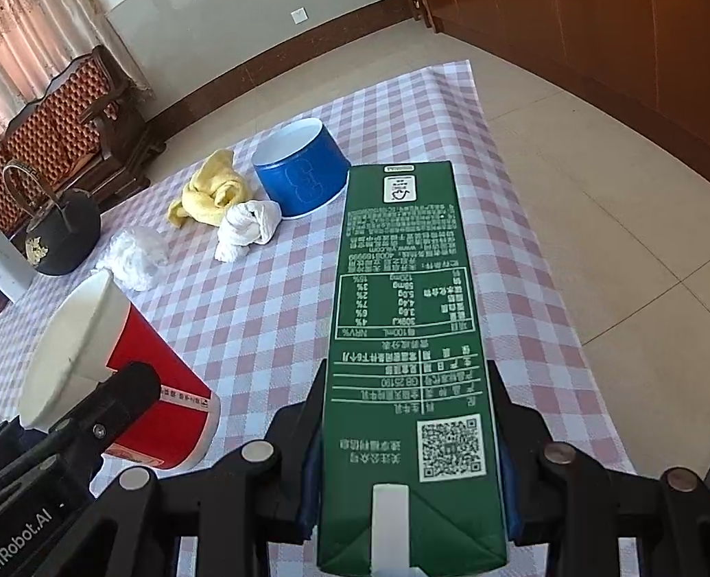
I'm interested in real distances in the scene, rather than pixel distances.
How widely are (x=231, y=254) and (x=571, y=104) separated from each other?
1157mm

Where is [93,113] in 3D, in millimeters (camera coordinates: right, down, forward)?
(-1391, -863, 1745)

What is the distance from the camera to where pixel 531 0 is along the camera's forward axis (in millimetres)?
977

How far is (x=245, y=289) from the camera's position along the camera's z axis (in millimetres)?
315

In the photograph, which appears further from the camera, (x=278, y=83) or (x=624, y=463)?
(x=278, y=83)

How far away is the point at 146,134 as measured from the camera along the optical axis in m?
2.193

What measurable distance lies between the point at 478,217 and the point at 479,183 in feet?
0.139

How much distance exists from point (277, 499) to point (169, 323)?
301mm

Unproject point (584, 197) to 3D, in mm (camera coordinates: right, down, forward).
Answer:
(505, -198, 820)

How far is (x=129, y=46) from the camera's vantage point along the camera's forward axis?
2.056 meters

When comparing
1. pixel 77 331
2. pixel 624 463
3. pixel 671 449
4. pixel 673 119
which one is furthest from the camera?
pixel 673 119

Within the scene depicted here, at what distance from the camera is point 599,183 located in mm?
825

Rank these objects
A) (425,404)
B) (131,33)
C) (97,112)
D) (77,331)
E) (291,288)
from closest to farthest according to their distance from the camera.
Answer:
(425,404), (77,331), (291,288), (97,112), (131,33)

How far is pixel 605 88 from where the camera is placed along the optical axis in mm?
898

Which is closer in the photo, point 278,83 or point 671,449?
point 671,449

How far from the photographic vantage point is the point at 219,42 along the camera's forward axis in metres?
2.190

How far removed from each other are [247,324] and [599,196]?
2.723 ft

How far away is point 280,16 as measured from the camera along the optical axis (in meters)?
2.158

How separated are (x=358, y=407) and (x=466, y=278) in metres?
0.044

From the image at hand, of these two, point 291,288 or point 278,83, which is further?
point 278,83

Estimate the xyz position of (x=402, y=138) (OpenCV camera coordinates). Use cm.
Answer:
(4.1, -13.6, 36.3)

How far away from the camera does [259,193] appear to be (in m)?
0.411

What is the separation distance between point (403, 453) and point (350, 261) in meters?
0.056
